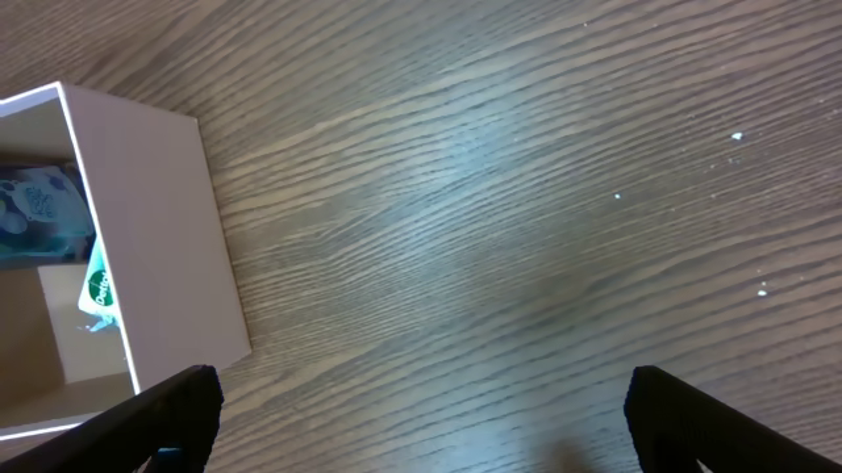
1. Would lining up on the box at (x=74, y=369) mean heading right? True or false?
false
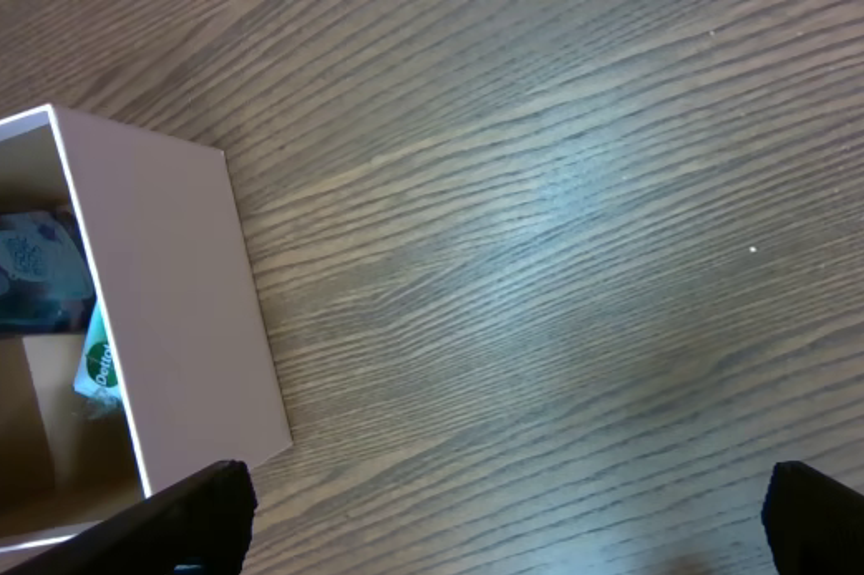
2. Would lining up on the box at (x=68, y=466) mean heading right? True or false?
false
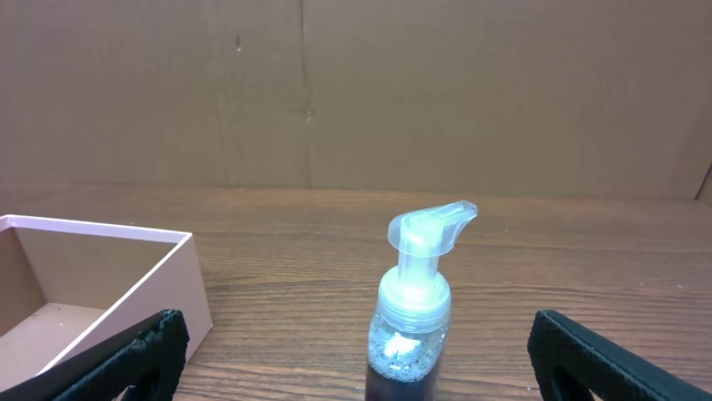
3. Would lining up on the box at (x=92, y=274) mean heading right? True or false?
false
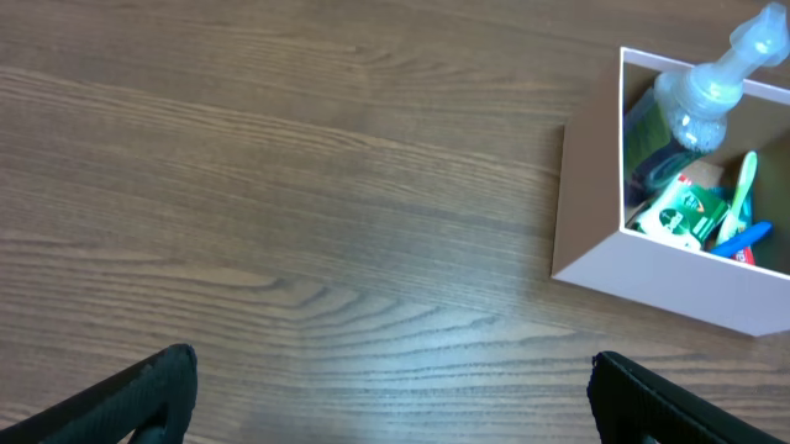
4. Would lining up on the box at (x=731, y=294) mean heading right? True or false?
true
